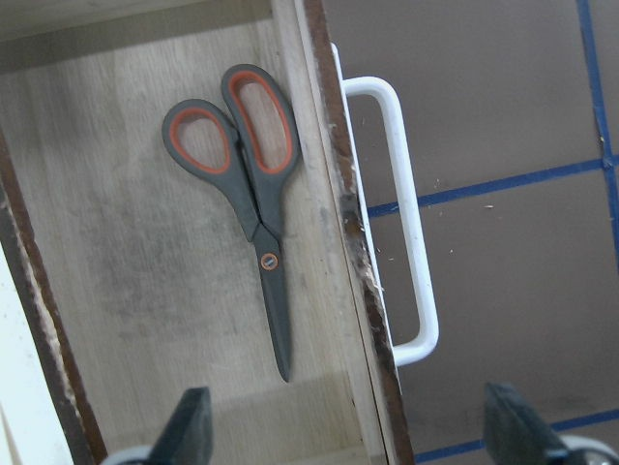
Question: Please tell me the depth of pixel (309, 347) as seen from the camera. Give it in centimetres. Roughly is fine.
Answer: Around 28 cm.

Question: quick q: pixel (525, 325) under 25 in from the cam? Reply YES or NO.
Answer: YES.

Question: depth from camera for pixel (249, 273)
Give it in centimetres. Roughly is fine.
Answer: Around 28 cm.

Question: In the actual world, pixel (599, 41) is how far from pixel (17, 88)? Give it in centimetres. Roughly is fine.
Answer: Around 45 cm.

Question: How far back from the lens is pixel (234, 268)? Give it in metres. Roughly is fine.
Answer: Around 0.28 m.

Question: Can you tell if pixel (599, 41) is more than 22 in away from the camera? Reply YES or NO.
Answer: NO.

